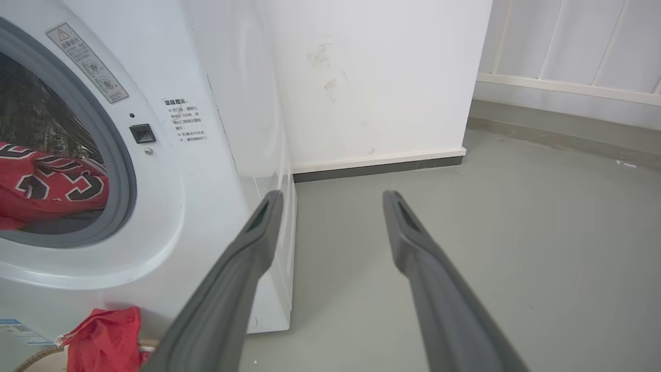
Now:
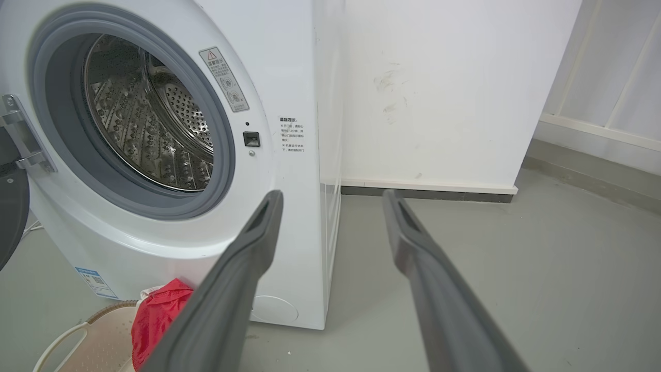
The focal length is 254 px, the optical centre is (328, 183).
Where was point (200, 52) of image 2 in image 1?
[48, 33]
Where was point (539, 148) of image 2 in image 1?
[481, 108]
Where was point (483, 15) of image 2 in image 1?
out of view
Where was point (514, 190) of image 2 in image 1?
[463, 151]
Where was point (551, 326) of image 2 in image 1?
[512, 277]
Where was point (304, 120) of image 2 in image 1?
[196, 100]
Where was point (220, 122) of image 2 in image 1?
[98, 118]
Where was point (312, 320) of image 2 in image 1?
[274, 322]
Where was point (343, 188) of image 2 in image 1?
[295, 176]
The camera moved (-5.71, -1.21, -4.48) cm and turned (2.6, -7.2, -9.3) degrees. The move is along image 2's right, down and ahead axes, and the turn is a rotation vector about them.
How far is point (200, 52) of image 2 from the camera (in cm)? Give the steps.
In image 1: (48, 33)
Lens distortion: too large to triangulate
Depth ≈ 31.5 cm
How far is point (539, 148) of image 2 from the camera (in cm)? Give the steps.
In image 1: (481, 108)
Lens distortion: small
With the camera's turn undone = (481, 108) rotated by (-2.6, 7.2, 9.3) degrees = (537, 144)
Disparity in y = 144 − 148 = -4 px, too small to triangulate
Depth ≈ 131.4 cm
